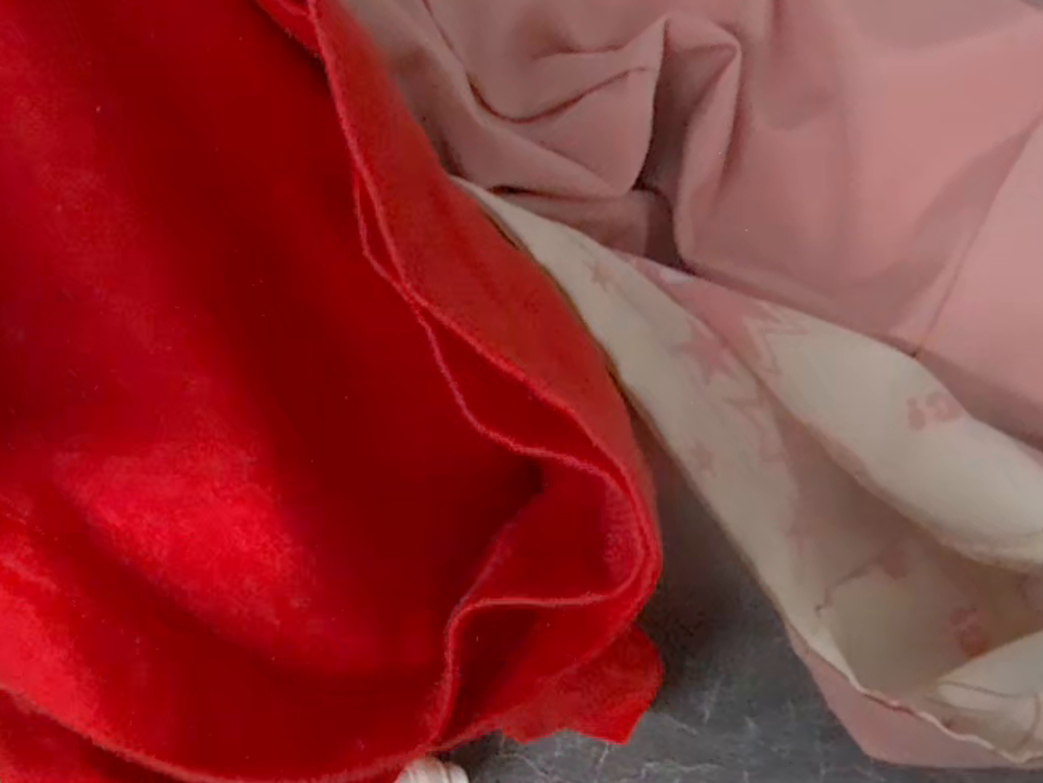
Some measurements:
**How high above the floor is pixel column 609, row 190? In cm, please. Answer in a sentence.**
Relative to the floor, the height of pixel column 609, row 190 is 10.2 cm.

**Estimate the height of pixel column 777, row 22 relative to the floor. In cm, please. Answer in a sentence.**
Relative to the floor, the height of pixel column 777, row 22 is 9.4 cm.

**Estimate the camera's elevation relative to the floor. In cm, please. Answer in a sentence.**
The camera is 29.0 cm above the floor.

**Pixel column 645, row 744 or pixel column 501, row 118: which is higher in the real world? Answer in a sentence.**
The one that's higher is pixel column 501, row 118.

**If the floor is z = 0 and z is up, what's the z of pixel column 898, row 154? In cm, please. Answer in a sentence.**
Pixel column 898, row 154 is 8.8 cm above the floor.

